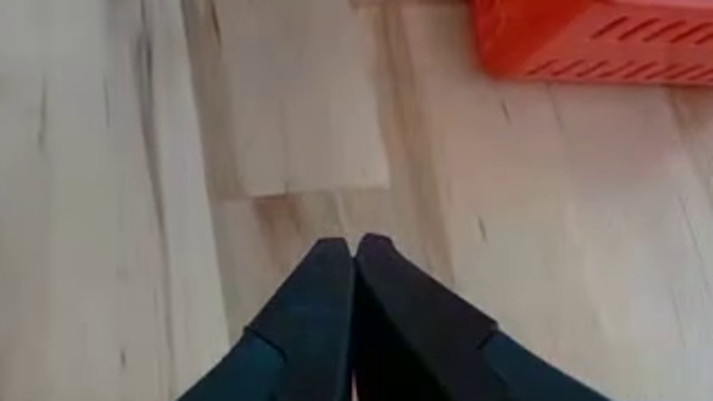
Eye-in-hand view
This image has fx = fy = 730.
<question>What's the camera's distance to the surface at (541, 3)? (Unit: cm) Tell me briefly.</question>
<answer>Maybe 15.6 centimetres.</answer>
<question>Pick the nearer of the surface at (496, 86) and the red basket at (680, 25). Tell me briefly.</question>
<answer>The red basket at (680, 25), I think.</answer>
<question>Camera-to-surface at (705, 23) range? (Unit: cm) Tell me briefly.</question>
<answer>The depth is 15.1 centimetres.</answer>
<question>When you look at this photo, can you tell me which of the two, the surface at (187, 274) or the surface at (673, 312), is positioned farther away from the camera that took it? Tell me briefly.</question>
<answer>Farther: the surface at (673, 312)</answer>
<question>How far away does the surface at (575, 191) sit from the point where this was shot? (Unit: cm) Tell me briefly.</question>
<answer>The depth is 19.0 centimetres.</answer>
